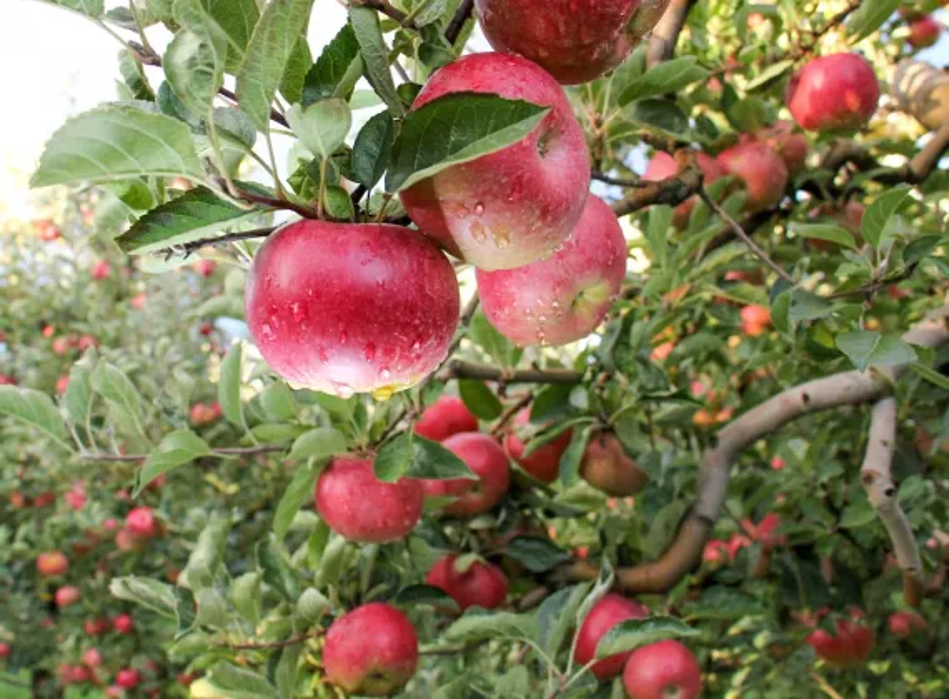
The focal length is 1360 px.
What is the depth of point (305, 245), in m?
0.531
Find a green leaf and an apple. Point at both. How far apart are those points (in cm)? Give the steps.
Green leaf: at (119, 148), depth ≈ 47.9 cm
Apple: at (505, 178), depth ≈ 52.0 cm
Offset in the image plane ≈ 13.7 cm
Depth offset = 52.0 - 47.9 = 4.1 cm
Straight-line distance = sqrt(offset in the image plane^2 + depth offset^2) = sqrt(13.7^2 + 4.1^2) = 14.3 cm
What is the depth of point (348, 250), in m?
0.530
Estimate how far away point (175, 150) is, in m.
0.489
